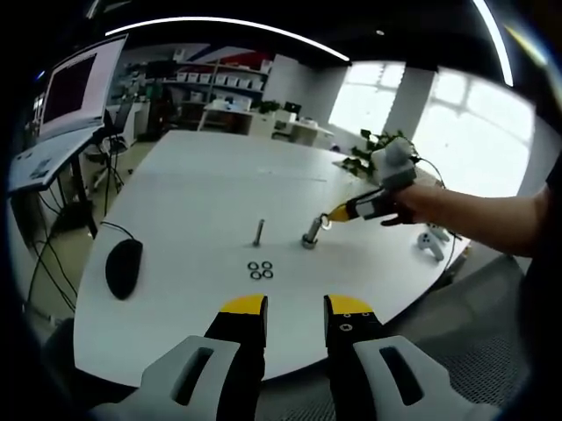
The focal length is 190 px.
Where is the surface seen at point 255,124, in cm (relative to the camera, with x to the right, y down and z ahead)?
(-62.2, -152.2, 285.2)

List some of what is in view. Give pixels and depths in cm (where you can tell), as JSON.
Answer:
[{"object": "white controller", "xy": [431, 245], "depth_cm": 51.2}, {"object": "washer", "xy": [326, 223], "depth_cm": 35.5}, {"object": "white table", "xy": [202, 193], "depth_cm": 44.4}, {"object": "black mouse", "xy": [122, 268]}, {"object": "monitor", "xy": [74, 88]}]

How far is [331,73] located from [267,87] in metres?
1.903

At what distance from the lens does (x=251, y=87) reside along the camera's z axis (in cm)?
439.8

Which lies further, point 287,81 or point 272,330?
point 287,81

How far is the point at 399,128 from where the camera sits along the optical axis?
2412mm

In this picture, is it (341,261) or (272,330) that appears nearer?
(272,330)

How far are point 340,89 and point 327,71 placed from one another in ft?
3.585

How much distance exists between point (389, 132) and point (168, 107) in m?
4.727

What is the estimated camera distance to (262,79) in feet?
14.247

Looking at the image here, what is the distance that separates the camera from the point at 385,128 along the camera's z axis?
266.6 cm

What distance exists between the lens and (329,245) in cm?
42.0

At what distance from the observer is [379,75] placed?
2.667 metres

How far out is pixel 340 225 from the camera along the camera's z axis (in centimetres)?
50.6

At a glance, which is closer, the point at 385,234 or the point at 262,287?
the point at 262,287

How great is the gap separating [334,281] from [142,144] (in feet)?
13.634

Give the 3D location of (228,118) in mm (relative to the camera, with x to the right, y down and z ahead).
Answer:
(-1708, -2539, 4297)

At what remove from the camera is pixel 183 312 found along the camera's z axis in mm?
196
